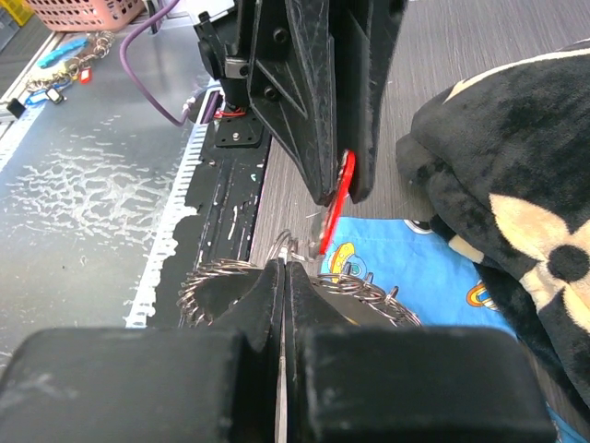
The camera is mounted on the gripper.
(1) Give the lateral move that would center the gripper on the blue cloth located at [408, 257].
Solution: Right 5.1 inches.
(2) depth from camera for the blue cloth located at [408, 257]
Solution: 15.2 inches.
